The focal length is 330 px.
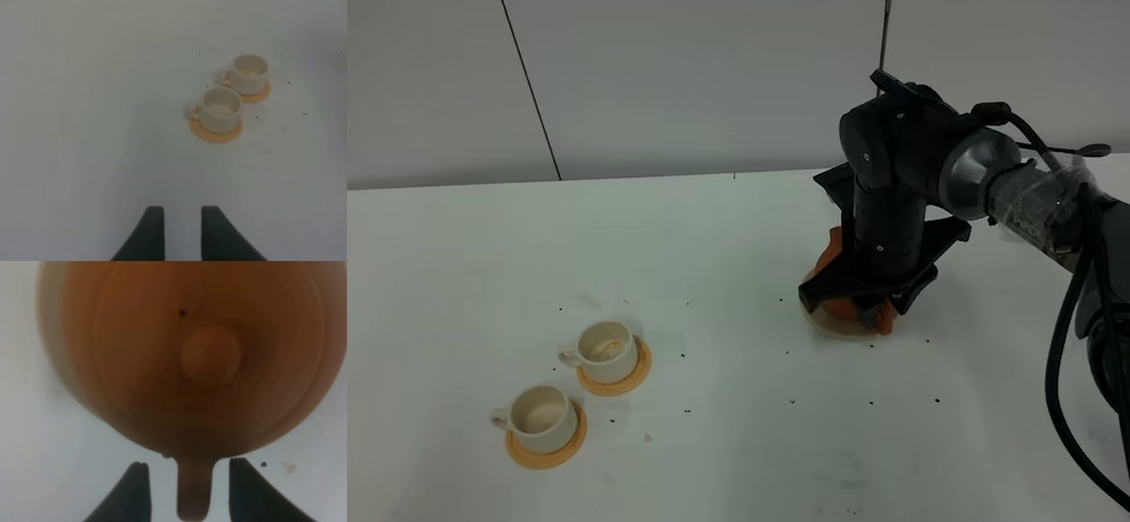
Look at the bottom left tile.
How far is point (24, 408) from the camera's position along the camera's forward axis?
0.15m

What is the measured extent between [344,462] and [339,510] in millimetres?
29

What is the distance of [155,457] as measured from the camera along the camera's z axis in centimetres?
16.3

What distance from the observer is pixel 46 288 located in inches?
5.39

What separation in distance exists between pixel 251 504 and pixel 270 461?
3.37 inches

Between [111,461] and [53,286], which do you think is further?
[111,461]

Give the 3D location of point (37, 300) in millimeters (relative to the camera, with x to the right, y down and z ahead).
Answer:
(-57, -39, 139)

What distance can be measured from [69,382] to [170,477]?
0.223ft

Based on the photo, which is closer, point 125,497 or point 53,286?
point 125,497

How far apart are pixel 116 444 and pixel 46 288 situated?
77 millimetres

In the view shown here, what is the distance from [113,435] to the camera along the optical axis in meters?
0.16

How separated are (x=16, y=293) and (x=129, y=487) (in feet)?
0.32

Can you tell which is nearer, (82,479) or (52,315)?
(52,315)

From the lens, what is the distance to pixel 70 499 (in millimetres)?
168

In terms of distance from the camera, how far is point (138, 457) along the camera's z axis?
0.534ft

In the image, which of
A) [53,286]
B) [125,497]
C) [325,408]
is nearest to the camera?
[125,497]

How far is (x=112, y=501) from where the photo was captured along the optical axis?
0.09 metres

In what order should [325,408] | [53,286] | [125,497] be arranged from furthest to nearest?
[325,408] > [53,286] > [125,497]

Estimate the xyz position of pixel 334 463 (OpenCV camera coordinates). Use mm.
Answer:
(83, 35, 168)

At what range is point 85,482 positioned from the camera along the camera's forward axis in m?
0.17

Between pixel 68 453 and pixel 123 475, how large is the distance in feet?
0.10

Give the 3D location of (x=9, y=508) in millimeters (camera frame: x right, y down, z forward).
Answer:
(-83, 58, 168)

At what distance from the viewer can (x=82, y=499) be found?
0.17 m
